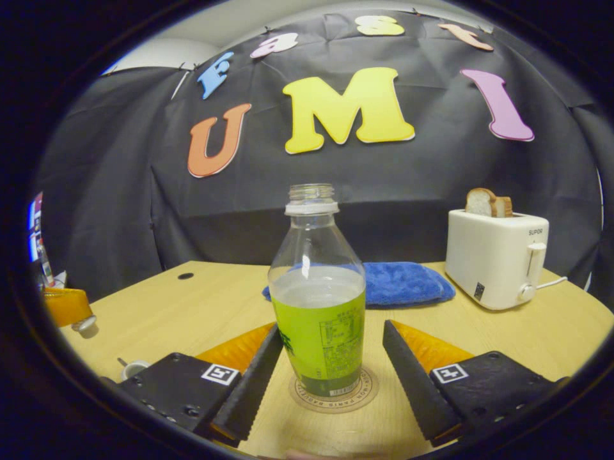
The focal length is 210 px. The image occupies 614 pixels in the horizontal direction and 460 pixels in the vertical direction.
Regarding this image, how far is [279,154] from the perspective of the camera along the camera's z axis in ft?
1.88

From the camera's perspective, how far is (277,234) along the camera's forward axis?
60.4 centimetres

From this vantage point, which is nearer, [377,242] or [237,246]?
[377,242]

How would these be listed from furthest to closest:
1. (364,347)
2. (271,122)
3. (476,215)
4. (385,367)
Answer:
(271,122) → (476,215) → (364,347) → (385,367)

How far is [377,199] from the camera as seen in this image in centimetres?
47.1

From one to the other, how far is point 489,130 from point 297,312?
0.61 meters

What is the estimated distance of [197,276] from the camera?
0.56 metres

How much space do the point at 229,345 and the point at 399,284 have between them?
0.32 metres

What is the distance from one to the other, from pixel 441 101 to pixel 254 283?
739 millimetres

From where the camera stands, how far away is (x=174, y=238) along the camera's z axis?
0.83m

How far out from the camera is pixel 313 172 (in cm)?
53.5

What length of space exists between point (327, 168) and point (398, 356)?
19.82 inches

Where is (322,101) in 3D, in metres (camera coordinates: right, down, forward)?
(0.030, -0.438, 0.497)

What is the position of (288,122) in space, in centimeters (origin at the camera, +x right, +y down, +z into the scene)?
(-7.0, -37.7, 55.2)

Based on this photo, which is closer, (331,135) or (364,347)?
(364,347)

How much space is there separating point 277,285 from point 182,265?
0.77 m

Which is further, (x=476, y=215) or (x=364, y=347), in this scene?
(x=476, y=215)

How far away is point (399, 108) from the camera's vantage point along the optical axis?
412 millimetres

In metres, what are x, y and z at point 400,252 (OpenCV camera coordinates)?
(0.234, 0.063, 0.477)

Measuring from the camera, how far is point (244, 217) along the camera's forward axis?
25.18 inches

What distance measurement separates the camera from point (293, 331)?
108 mm

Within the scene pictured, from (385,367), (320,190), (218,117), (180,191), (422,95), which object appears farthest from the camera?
(180,191)

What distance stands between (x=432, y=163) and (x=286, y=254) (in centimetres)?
46.6
